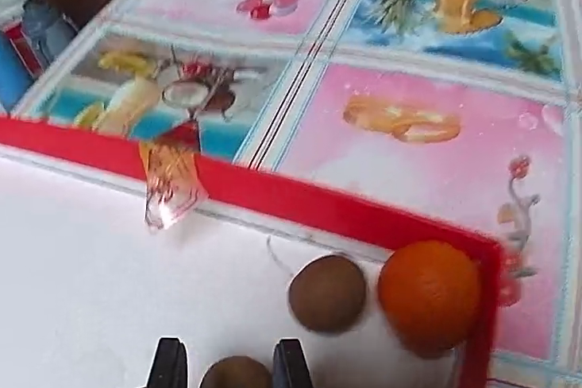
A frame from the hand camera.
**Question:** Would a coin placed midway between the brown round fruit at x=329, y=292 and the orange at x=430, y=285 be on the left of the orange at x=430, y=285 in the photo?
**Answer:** Yes

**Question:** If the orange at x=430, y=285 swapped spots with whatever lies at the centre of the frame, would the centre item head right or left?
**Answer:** Right

